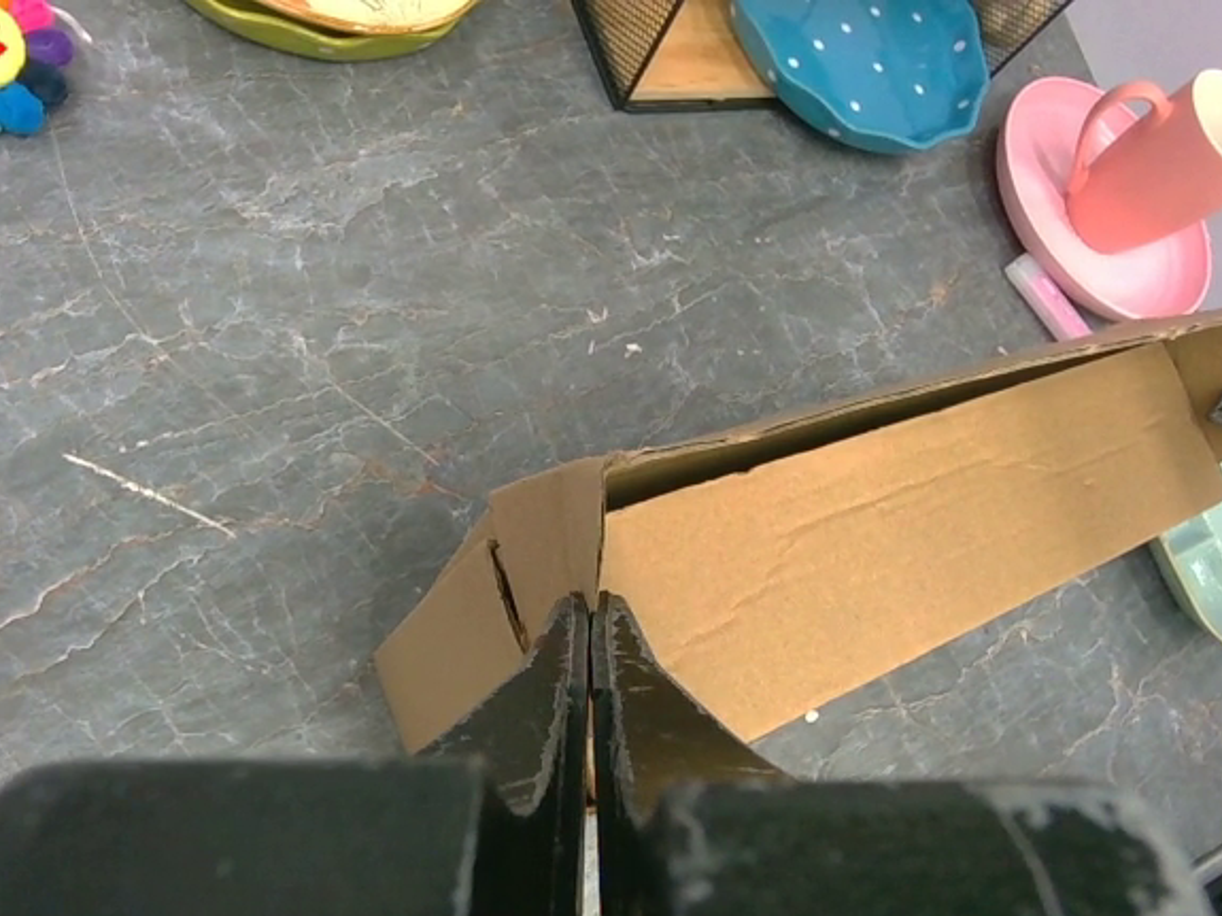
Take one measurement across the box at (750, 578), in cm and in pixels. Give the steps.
Actual size ≈ 30.7 cm
Opposite edges: (378, 671), (1218, 463)
Size in pixels = √((1218 − 378)² + (671 − 463)²) = 865 px
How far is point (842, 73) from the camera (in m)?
0.513
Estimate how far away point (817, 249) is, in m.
0.497
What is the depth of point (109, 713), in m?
0.296
